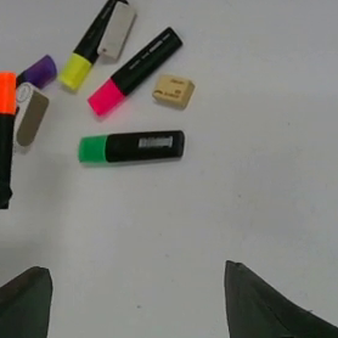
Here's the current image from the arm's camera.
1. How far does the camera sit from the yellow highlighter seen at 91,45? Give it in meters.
~0.483 meters
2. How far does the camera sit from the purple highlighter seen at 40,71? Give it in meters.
~0.509 meters
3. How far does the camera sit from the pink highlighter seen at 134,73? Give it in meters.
~0.446 meters
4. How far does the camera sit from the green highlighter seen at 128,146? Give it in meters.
~0.428 meters
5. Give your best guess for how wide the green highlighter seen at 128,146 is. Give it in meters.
~0.027 meters
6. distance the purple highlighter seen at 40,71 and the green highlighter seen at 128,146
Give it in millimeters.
~157 millimeters
